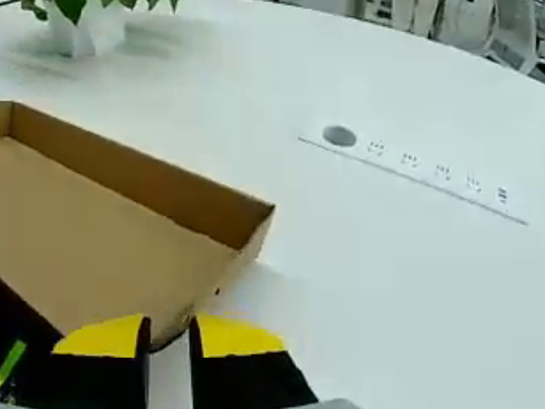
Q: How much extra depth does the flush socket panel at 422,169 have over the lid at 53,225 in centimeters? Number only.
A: 19.4
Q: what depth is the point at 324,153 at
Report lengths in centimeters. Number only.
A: 39.7
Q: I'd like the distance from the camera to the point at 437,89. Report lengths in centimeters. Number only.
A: 57.1
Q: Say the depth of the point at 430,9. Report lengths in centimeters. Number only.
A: 221.1
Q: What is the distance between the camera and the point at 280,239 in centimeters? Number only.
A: 30.1
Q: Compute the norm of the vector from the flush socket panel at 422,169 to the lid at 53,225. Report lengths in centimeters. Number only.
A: 36.3
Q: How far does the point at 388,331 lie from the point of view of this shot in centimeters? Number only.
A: 24.8
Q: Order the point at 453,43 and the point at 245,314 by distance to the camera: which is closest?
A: point at 245,314
